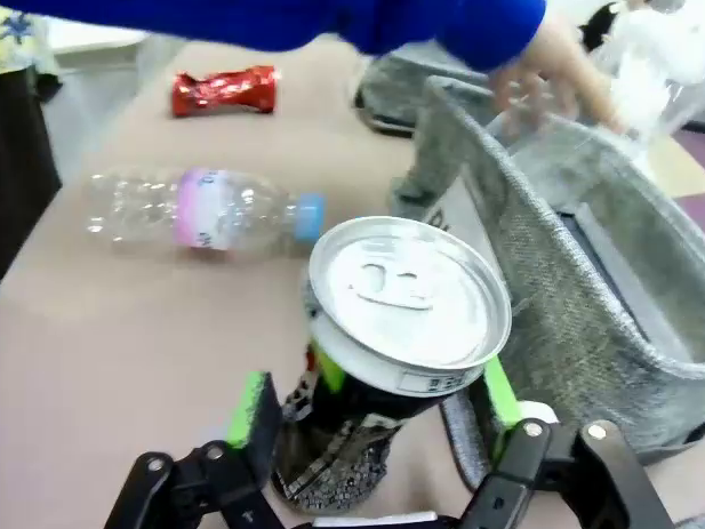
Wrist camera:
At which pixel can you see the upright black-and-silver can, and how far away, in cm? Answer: <407, 297>, 11.4cm
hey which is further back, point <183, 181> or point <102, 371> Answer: point <183, 181>
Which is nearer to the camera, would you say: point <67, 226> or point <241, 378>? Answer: point <241, 378>
